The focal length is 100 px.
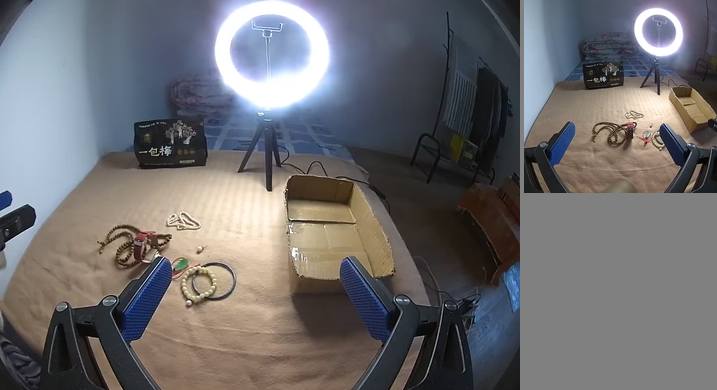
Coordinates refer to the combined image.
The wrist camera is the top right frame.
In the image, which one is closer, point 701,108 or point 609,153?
point 609,153

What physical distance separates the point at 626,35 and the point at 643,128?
1155 mm

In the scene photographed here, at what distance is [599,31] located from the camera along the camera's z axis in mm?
1268

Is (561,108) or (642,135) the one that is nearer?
(642,135)

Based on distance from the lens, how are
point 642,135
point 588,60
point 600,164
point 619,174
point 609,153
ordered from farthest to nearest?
point 588,60
point 642,135
point 609,153
point 600,164
point 619,174

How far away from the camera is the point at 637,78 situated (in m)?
0.713

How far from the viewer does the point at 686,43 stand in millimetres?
1547

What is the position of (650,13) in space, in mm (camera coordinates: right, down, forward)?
(152, -395, 347)

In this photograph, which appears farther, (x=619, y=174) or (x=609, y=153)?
(x=609, y=153)

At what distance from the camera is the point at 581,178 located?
0.685 feet

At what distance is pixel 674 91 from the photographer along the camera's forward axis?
19.86 inches

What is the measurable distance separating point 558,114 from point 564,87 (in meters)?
0.251

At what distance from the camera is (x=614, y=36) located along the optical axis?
3.540ft

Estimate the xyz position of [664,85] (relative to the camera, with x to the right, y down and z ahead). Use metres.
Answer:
(0.301, -0.073, 0.642)

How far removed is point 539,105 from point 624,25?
1.490 meters

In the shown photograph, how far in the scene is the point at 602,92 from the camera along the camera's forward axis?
0.572 meters

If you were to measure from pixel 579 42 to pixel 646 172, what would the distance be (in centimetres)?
135.9

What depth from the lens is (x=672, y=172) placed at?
21.5cm

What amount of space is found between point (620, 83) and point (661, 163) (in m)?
0.486

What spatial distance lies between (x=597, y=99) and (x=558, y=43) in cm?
54.5

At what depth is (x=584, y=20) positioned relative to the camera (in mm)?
1123

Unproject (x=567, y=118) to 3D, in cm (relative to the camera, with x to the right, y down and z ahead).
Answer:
(-23.0, 9.9, 39.5)

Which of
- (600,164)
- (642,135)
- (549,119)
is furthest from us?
(549,119)
